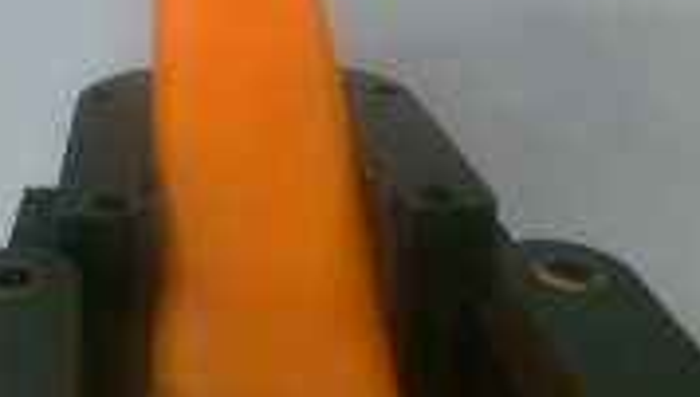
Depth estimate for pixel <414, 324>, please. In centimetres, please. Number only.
8.0
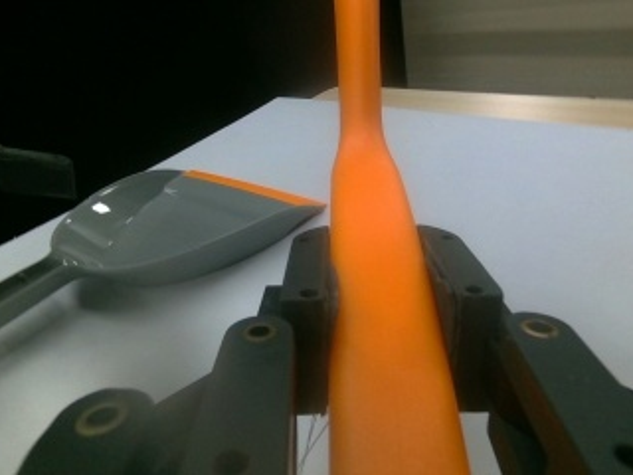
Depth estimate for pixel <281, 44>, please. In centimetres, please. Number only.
122.2
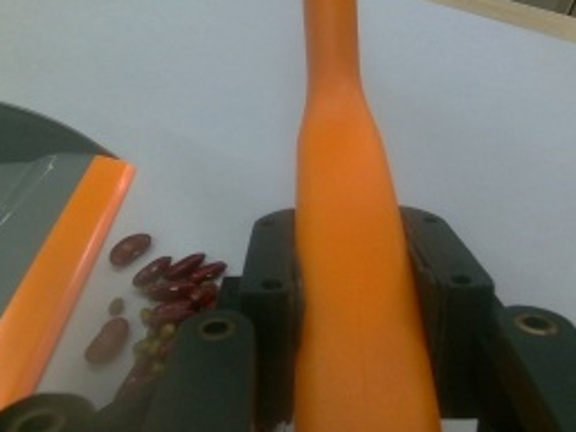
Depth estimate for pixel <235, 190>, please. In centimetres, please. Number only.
20.4
